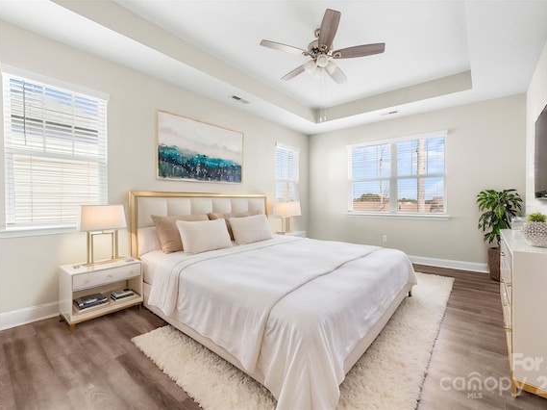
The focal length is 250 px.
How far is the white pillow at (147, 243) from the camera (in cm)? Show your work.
Edges: (139, 228), (139, 257)
Real size ≈ 33.5 cm
Size in the image = 257 - 228 = 29 px
Distance from the camera = focal length · real size / size in the image = 250 · 33.5 / 29 = 288.8 cm
